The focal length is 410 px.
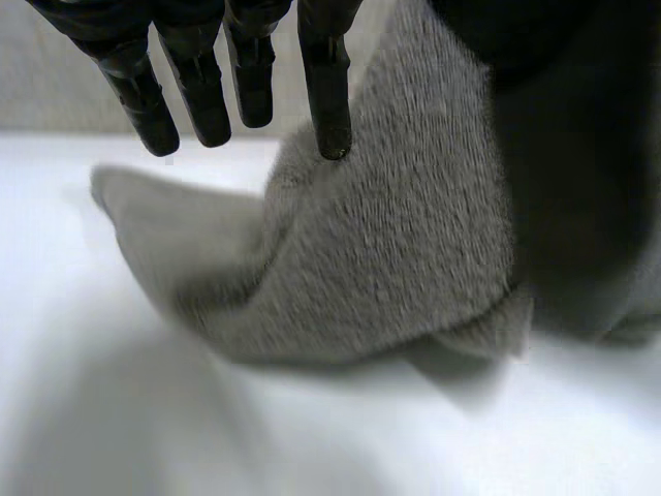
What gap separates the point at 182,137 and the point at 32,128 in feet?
0.682

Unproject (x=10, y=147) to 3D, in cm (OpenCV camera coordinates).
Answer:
(-40.5, -13.2, 50.8)

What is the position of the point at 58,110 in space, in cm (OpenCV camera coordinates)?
(-40.0, -20.7, 58.8)

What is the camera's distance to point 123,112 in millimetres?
631

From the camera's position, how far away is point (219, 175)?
1.777 feet

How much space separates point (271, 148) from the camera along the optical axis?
715mm

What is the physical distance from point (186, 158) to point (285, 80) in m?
0.265

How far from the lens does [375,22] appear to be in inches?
30.21

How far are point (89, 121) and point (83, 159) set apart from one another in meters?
0.152

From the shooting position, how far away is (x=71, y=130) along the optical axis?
60.7 cm

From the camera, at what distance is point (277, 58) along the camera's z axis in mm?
711

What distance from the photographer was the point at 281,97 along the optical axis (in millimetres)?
743

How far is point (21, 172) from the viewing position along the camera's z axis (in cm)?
42.9

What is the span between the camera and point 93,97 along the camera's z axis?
23.72 inches

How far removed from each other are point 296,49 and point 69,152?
1.356 ft

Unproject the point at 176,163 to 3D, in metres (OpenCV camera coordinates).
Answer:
(-0.212, -0.120, 0.552)
